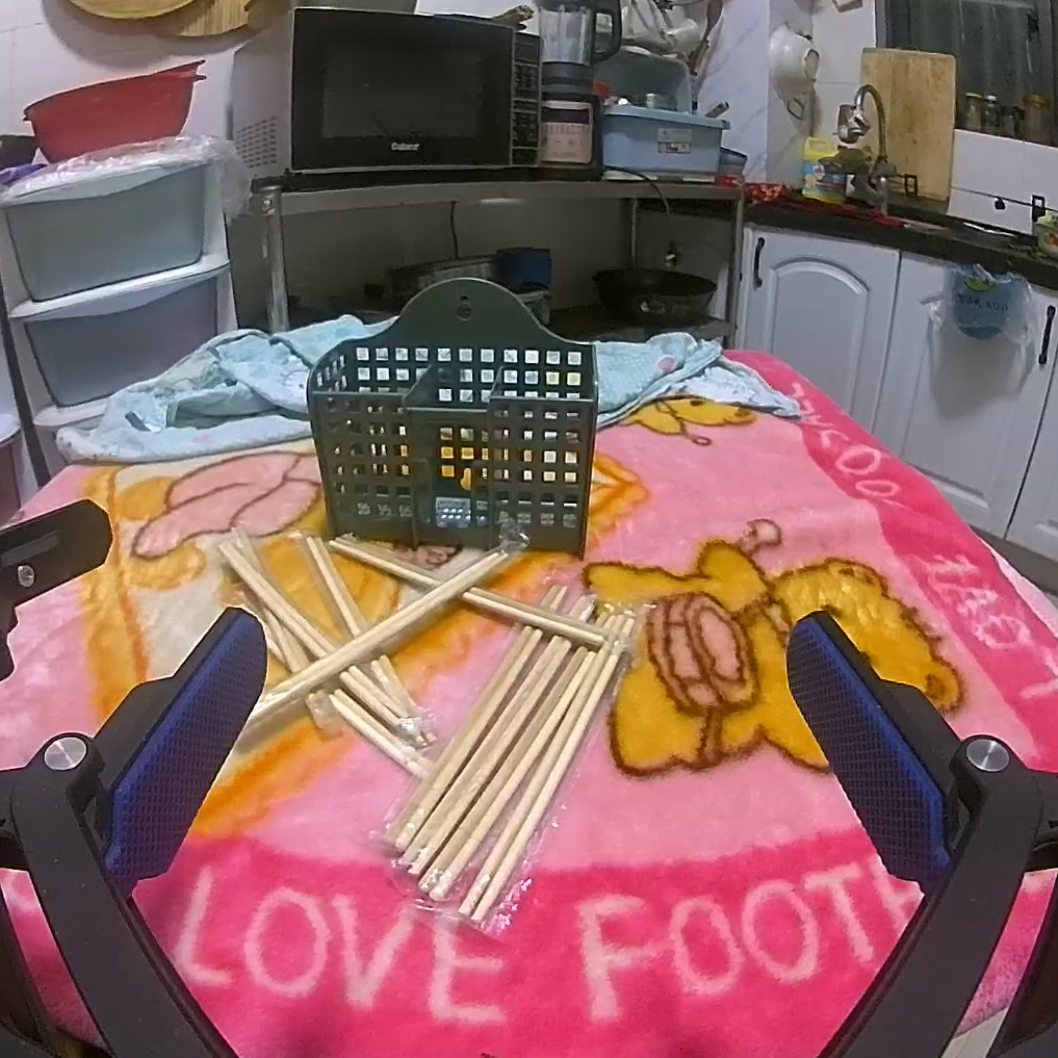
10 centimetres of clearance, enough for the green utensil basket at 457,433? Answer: no
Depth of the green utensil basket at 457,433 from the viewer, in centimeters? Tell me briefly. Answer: 38.0 centimetres from the camera.
